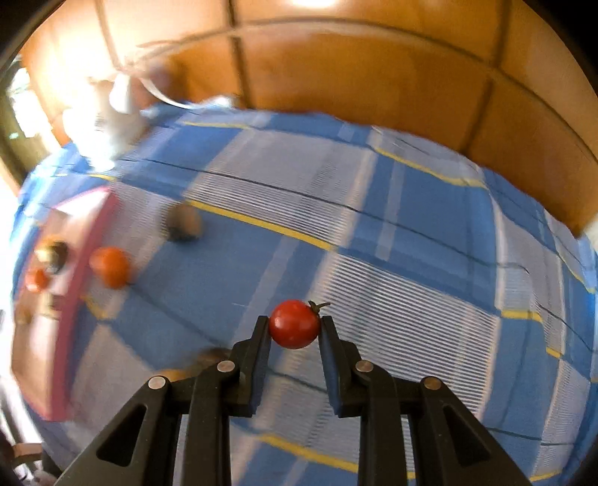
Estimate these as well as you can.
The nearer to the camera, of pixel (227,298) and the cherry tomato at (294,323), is the cherry tomato at (294,323).
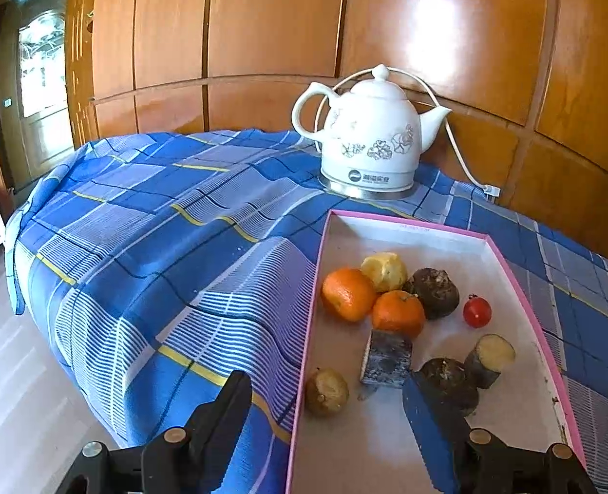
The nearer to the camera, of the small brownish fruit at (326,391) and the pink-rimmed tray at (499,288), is the small brownish fruit.
